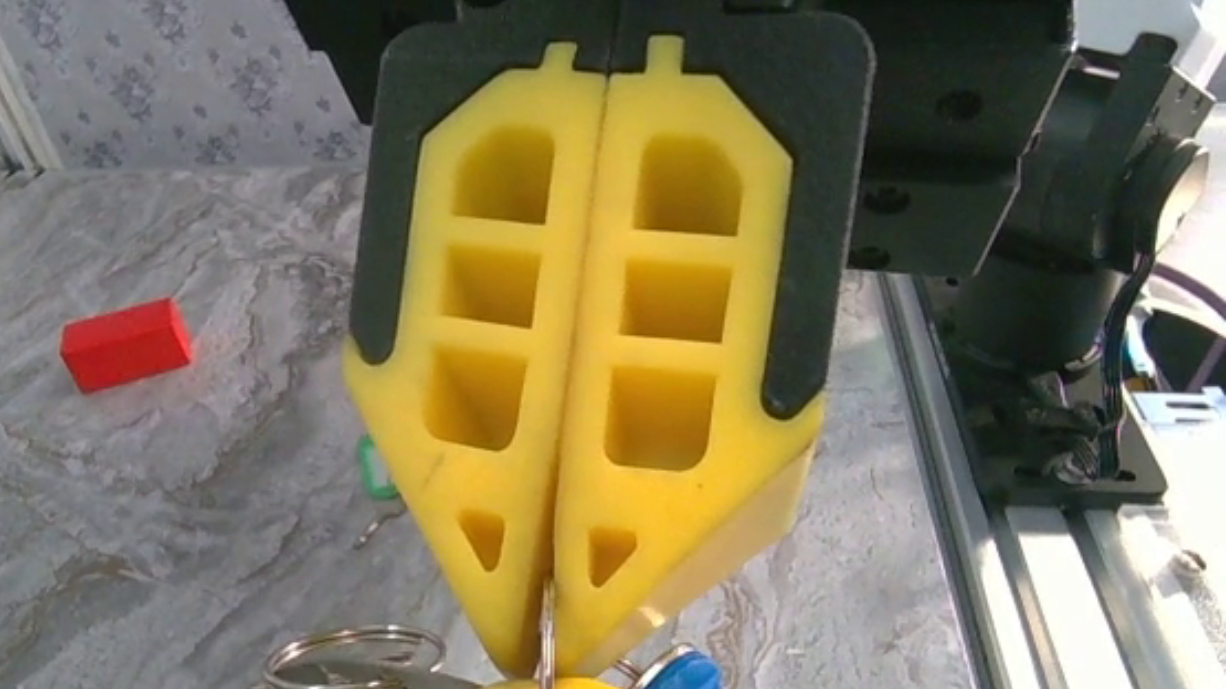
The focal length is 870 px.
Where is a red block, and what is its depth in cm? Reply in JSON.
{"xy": [109, 350], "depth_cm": 46.5}
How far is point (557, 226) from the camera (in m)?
0.090
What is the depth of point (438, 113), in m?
0.094
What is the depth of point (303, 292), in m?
0.531
